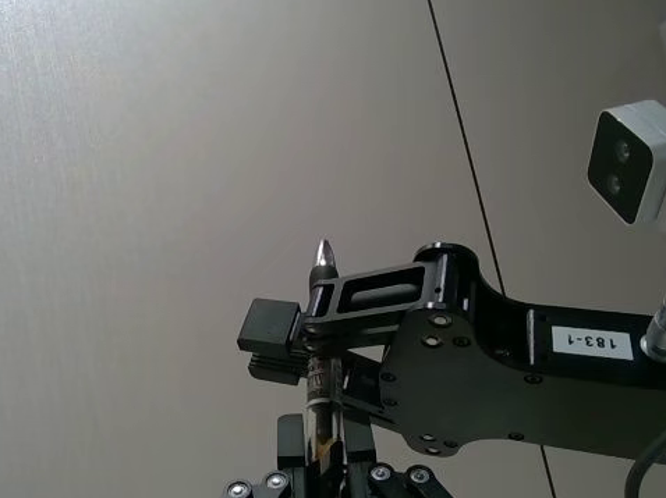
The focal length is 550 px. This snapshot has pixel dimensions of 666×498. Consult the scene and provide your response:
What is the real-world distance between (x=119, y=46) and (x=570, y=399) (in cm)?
37.2

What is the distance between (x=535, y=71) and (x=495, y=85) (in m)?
0.070

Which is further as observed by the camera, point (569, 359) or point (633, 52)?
point (633, 52)

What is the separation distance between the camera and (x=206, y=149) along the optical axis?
16.10 inches

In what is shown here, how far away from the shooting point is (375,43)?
1.666ft

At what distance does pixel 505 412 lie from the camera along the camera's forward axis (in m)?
0.181

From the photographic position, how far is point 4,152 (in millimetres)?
341

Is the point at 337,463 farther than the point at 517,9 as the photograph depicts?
No

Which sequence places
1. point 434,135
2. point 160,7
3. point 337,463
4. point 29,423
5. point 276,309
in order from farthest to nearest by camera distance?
point 434,135 → point 160,7 → point 29,423 → point 276,309 → point 337,463

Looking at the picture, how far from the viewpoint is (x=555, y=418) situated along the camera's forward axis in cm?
17.8

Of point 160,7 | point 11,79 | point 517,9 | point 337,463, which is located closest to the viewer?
point 337,463

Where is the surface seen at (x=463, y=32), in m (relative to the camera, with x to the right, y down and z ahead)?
(0.132, -0.221, 0.565)

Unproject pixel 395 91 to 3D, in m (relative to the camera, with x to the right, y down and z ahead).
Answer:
(0.057, -0.146, 0.509)

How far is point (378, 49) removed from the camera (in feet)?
1.669

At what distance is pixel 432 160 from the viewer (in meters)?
0.517

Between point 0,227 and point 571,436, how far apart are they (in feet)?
1.085

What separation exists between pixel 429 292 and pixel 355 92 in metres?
0.363

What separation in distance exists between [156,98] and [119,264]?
0.421 feet

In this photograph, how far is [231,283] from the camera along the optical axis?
0.397 m

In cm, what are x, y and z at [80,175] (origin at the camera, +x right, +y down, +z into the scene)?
(-17.1, -4.9, 36.1)

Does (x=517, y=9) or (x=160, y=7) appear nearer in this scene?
(x=160, y=7)

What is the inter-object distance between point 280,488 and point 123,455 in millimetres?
234

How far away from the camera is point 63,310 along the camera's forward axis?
0.337m
